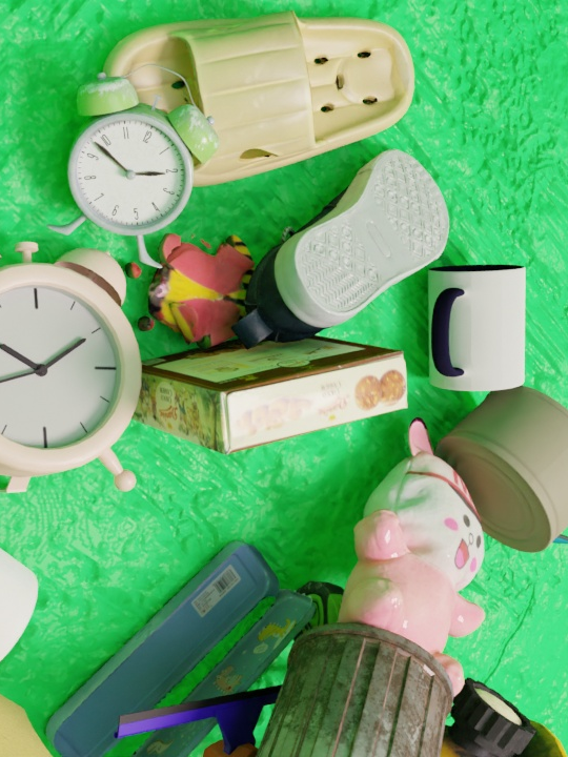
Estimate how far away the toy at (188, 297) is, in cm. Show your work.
Opposite edges: (232, 235), (201, 347)
True span across the line of sight: about 8.3 cm
Span in pixels = sqrt((232 - 201)^2 + (347 - 235)^2) = 116 px
Focal length: about 970 px
Distance = focal length * true span / span in pixels = 970 * 8.3 / 116 = 69.4 cm
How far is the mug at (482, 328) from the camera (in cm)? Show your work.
Opposite edges: (476, 265), (476, 391)
True span across the line of sight: about 10.4 cm
Span in pixels = 391 - 265 = 126 px
Distance = focal length * true span / span in pixels = 970 * 10.4 / 126 = 80.1 cm
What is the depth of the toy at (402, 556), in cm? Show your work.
Opposite edges: (414, 420), (456, 693)
True span across the line of sight: about 21.9 cm
Span in pixels = sqrt((456 - 414)^2 + (693 - 420)^2) = 276 px
Distance = focal length * true span / span in pixels = 970 * 21.9 / 276 = 77.0 cm
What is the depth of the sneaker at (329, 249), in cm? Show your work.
Opposite edges: (241, 341), (435, 181)
True span across the line of sight: about 18.9 cm
Span in pixels = sqrt((435 - 241)^2 + (341 - 181)^2) = 251 px
Distance = focal length * true span / span in pixels = 970 * 18.9 / 251 = 73.0 cm
